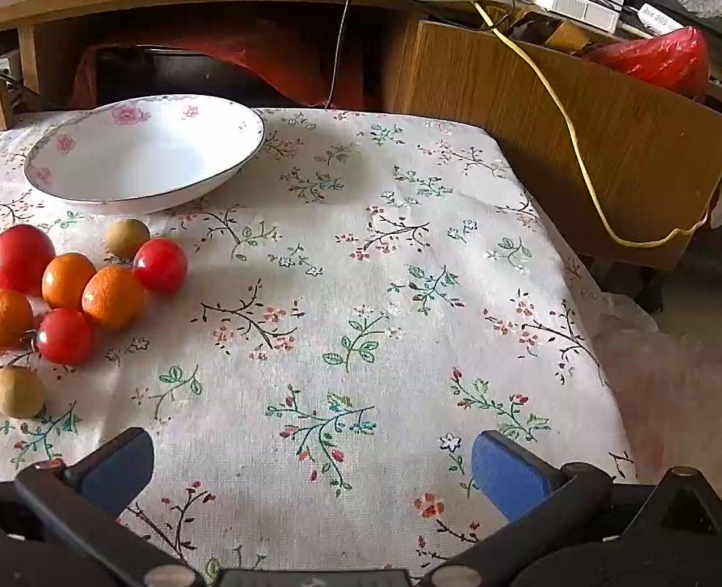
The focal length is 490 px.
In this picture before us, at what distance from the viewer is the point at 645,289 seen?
738 mm

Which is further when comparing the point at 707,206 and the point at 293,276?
the point at 707,206

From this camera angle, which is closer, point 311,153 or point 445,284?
point 445,284

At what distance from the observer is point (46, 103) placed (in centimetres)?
43.2

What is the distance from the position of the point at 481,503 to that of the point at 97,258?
25.4cm

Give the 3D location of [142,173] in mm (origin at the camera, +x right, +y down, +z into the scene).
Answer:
(-164, -93, 336)

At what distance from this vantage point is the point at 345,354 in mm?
238

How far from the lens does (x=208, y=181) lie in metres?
0.28

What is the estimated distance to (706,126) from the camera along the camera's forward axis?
0.46 metres

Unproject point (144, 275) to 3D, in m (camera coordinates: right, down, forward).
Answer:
(-0.111, -0.010, 0.235)

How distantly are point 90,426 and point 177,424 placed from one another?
0.04 m

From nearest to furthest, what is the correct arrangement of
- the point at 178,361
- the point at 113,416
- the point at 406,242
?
the point at 113,416 < the point at 178,361 < the point at 406,242

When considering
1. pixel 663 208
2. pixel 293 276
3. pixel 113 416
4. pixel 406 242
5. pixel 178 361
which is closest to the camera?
pixel 113 416

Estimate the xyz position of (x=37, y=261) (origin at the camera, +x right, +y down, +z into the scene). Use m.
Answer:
(-0.175, -0.020, 0.223)

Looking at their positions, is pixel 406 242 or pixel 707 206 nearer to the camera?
pixel 406 242

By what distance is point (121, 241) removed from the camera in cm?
26.3

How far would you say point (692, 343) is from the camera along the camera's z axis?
55.0cm

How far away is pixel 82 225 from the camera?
0.29 meters

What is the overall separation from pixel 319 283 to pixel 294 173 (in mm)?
124

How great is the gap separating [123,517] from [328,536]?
0.266ft

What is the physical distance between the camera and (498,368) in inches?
9.36

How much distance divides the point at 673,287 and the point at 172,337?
0.89 meters

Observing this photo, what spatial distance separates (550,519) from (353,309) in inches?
7.77
